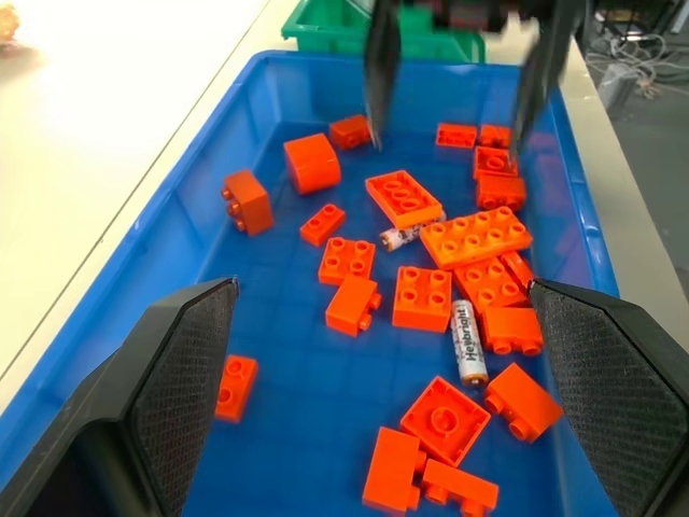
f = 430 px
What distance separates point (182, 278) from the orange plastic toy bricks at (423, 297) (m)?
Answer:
approximately 0.136 m
